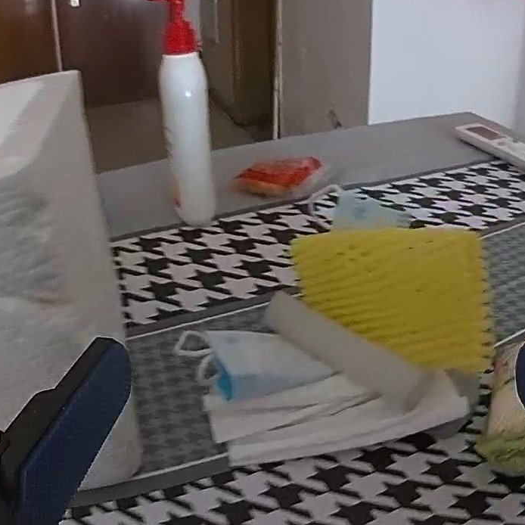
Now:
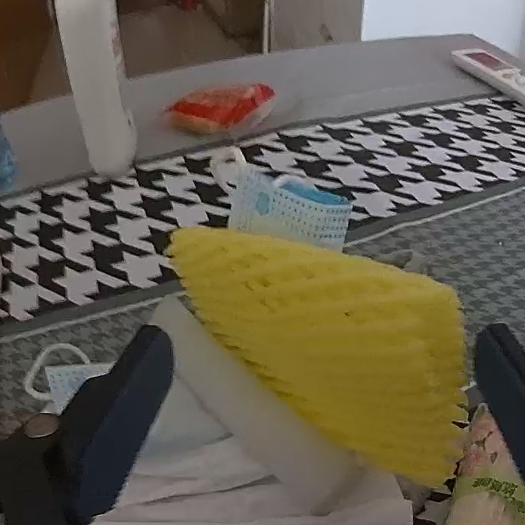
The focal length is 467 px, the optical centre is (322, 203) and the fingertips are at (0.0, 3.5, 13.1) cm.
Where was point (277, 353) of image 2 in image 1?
[373, 305]
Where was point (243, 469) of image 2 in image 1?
[350, 392]
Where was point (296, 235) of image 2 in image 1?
[388, 228]
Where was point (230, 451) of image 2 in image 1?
[339, 382]
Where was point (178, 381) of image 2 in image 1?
[294, 346]
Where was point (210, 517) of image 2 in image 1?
[326, 427]
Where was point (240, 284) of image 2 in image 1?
[348, 264]
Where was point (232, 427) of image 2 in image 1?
[340, 366]
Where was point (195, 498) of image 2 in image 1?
[313, 420]
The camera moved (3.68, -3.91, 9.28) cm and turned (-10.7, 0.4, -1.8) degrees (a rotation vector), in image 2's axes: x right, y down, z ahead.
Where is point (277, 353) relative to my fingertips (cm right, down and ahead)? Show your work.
In image 1: (373, 305)
Lens distortion: small
Corrected for the turn = (373, 305) rotated by (10.7, -0.4, 1.8) degrees = (367, 218)
Shift in y = 218 - 353 = -135 px
Pixels from centre = 218 - 203 = 15 px
Depth = (focal length * move down - pixels from centre * move ahead) / shift = (467 * (-3.91) - 15 * 9.28) / (-135) = (-1825.97 - 139.2) / (-135) = -1965.17 / (-135) = 14.6 cm
Right of the camera ≈ -1.5 cm
Down from the camera ≈ 4.9 cm
Offset = (right, down, depth) - fingertips = (-1.5, 4.9, 14.6) - (0.0, 3.5, 13.1) = (-1.5, 1.4, 1.5) cm
Between the fingers? maybe
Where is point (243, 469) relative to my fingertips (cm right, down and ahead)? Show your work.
In image 1: (350, 392)
Lens distortion: too large to triangulate
Depth by eye ≈ 14.1 cm
Right of the camera ≈ -2.7 cm
Down from the camera ≈ 9.2 cm
Offset = (right, down, depth) - fingertips = (-2.7, 9.2, 14.1) - (0.0, 3.5, 13.1) = (-2.7, 5.7, 1.0) cm
Between the fingers? no
